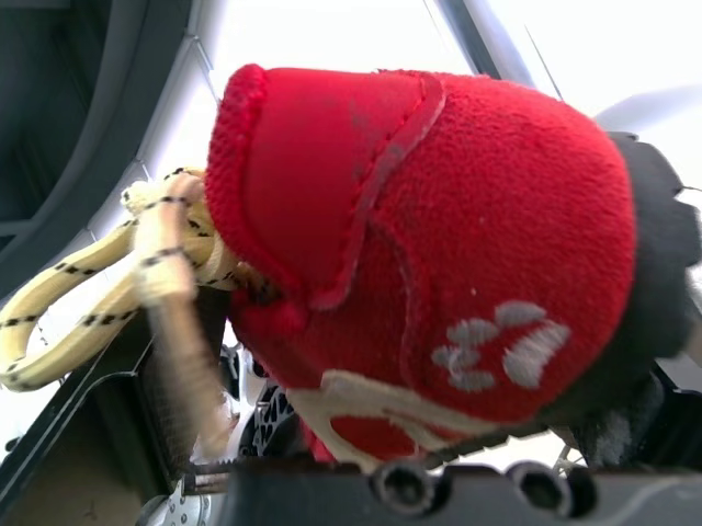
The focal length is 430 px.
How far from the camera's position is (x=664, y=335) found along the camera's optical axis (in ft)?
0.201

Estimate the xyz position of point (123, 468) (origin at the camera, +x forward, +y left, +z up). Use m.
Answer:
(0.067, 0.036, -0.033)

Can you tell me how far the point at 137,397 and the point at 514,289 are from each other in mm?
57

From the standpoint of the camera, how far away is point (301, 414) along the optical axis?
0.081 meters

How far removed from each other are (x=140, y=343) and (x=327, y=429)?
1.49 inches

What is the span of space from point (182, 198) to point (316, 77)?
0.097 feet

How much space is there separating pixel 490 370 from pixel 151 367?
0.050 meters

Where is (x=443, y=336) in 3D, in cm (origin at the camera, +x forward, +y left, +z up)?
(6.0, -1.3, -1.1)

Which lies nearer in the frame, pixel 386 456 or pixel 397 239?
pixel 397 239

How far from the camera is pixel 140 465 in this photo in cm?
6.8

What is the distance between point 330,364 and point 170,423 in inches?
1.08

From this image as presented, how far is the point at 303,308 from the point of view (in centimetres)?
6.7

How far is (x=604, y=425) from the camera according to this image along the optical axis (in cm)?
6.9

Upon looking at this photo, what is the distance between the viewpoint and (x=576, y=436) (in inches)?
3.00

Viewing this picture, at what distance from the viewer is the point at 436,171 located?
0.199 feet

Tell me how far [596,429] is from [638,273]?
28mm

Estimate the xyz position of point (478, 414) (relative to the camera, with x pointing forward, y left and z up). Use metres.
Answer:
(0.068, -0.021, -0.025)

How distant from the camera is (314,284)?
0.213 ft

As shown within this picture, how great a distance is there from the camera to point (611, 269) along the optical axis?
0.058 m

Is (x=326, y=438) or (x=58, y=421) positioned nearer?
(x=58, y=421)
